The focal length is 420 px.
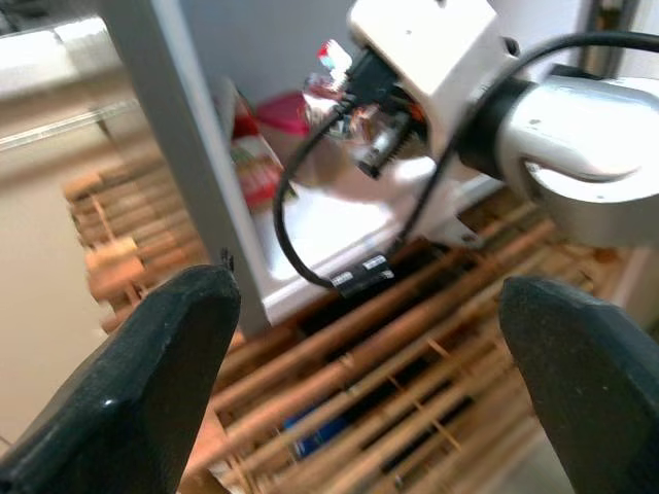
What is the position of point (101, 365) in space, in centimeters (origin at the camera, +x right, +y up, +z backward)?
(-3.4, -1.7, -6.0)

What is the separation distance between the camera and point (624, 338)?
0.216 feet

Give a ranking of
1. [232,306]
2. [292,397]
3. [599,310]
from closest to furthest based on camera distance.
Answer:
[599,310], [232,306], [292,397]

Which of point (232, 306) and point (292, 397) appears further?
point (292, 397)

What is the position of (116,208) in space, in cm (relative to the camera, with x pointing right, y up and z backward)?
(-27.2, 5.2, -51.4)

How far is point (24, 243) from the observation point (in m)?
0.58

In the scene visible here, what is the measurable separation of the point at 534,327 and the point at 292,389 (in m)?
0.23

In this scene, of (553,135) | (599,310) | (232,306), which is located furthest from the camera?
(553,135)

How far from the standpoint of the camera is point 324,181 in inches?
15.37

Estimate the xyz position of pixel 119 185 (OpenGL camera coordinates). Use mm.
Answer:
(-291, 87, -557)

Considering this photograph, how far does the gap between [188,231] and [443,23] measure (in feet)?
0.64

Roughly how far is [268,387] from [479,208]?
27.3cm

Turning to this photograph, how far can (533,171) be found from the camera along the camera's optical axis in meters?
0.17

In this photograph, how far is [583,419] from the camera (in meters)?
0.07

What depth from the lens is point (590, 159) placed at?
0.501ft

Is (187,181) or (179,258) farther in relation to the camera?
(179,258)

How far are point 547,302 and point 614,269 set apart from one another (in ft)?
2.08

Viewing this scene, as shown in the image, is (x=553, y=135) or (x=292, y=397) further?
(x=292, y=397)

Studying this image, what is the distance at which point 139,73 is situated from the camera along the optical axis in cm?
19.1

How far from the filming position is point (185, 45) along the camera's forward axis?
0.659 ft

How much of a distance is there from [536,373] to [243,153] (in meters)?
0.31

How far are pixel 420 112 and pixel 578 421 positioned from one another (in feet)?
0.50

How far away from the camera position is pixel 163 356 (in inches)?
2.49
